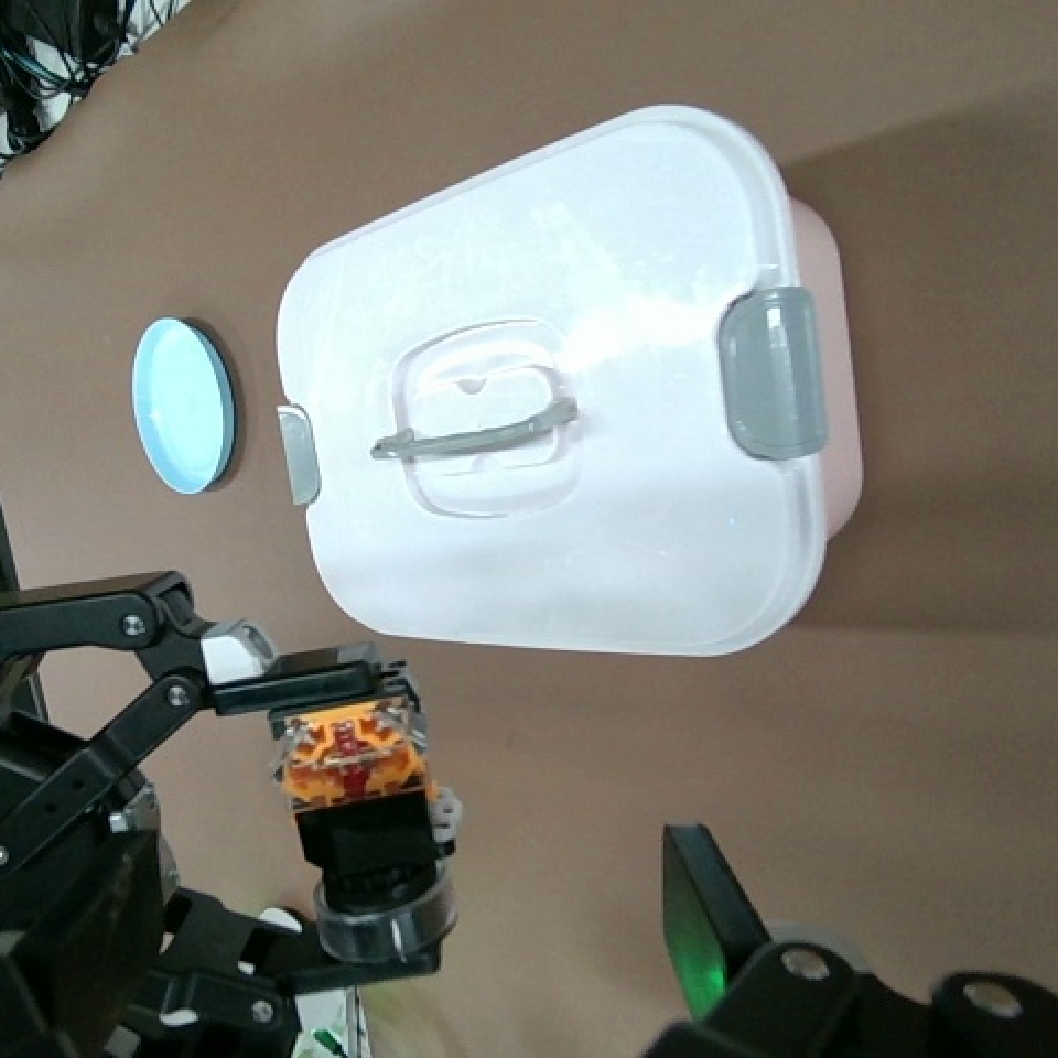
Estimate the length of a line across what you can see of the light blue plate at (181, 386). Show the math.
True span: about 18.5 cm
Edge pixels: (184, 322), (184, 492)
Span in the image = 492 - 322 = 170 px
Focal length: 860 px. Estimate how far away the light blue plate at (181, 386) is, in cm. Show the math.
Distance = focal length * true span / span in the image = 860 * 18.5 / 170 = 93.6 cm
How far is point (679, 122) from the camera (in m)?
0.344
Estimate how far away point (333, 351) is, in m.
0.506
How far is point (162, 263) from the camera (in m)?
0.908
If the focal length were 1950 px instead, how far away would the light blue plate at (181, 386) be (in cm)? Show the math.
Distance = focal length * true span / span in the image = 1950 * 18.5 / 170 = 212.2 cm
